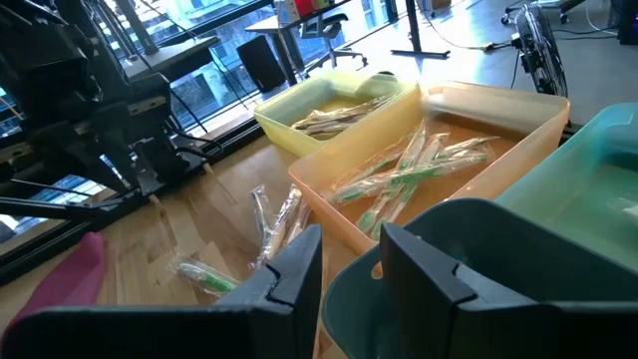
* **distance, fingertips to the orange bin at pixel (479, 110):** 0.38 metres
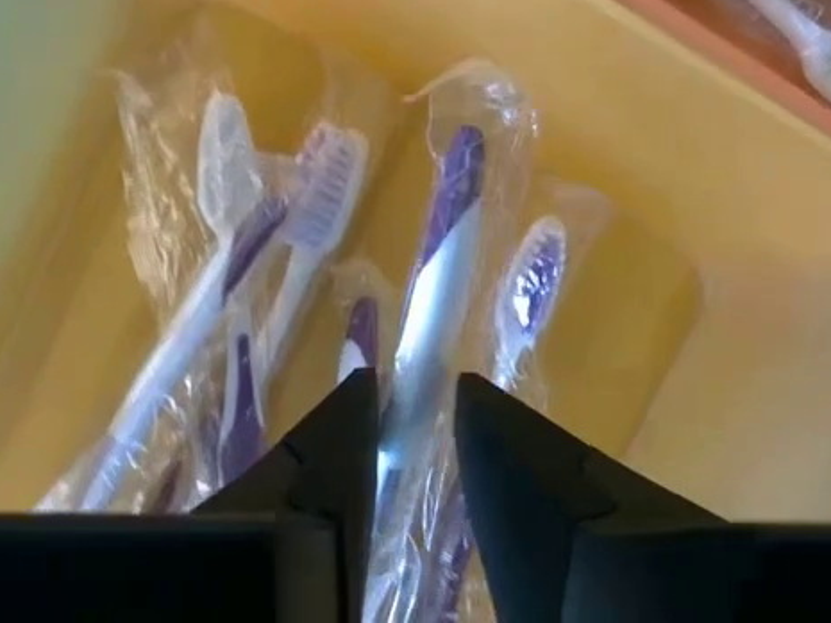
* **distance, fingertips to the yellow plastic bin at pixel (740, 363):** 0.12 metres
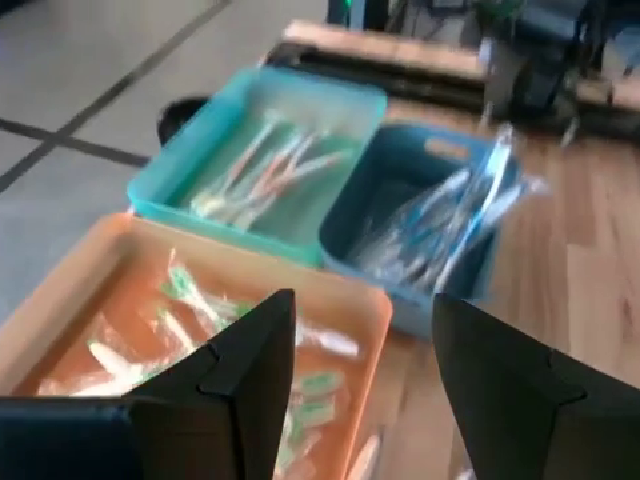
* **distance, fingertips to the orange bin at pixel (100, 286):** 0.34 metres
